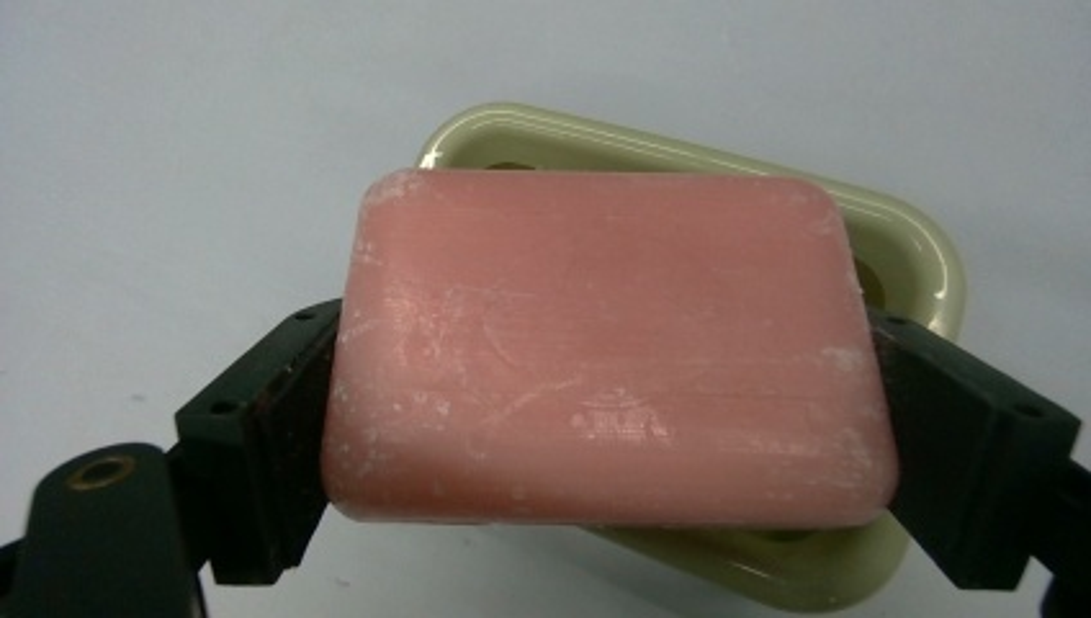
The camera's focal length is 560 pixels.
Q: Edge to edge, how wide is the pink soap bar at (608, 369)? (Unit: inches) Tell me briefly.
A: Approximately 1.9 inches.
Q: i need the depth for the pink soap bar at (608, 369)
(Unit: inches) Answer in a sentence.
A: The depth is 2.8 inches.
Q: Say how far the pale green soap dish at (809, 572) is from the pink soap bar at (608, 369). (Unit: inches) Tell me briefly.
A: About 2.6 inches apart.
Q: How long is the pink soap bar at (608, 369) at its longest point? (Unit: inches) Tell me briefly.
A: 2.8 inches.
